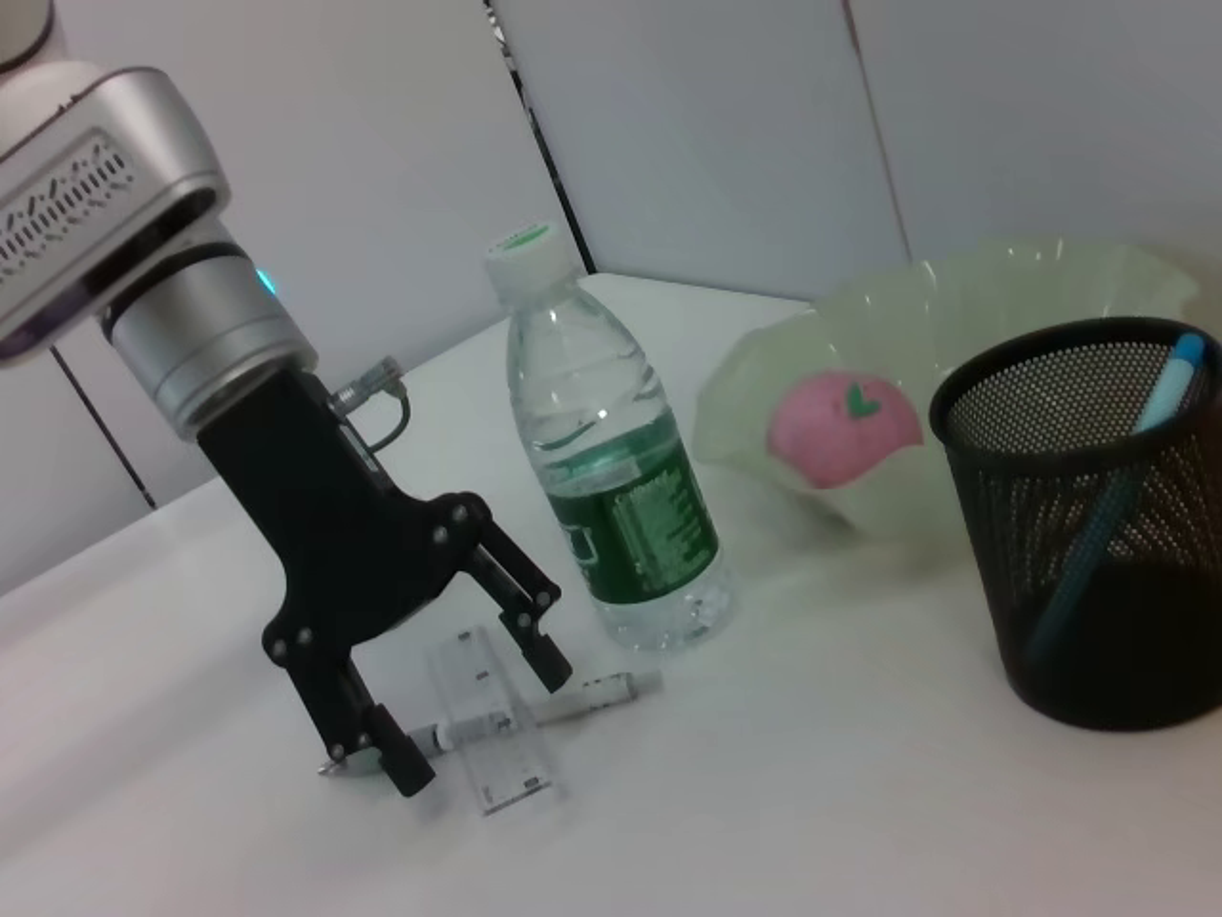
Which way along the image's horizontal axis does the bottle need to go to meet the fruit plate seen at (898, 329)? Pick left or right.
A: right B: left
A
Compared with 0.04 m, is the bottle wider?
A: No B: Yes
B
